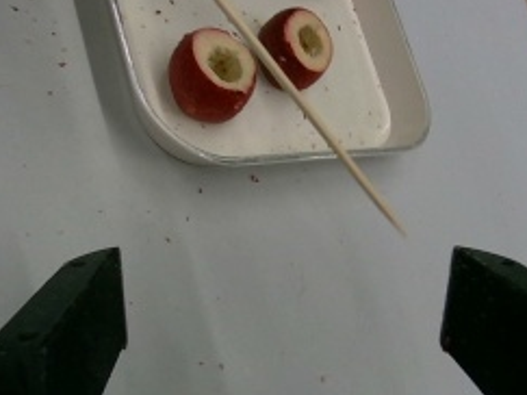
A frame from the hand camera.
How wide is the red cored fruit slice seen at x=213, y=64, for grasping purposes? Answer in cm. Answer in JSON. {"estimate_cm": 2.9}
Which has the larger distance to the camera, the white tray or the red cored fruit slice seen at x=213, y=64? Answer in JSON. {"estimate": "white tray"}
